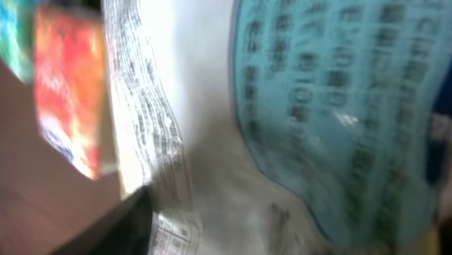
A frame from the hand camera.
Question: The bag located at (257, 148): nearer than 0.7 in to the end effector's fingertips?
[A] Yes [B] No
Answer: [B]

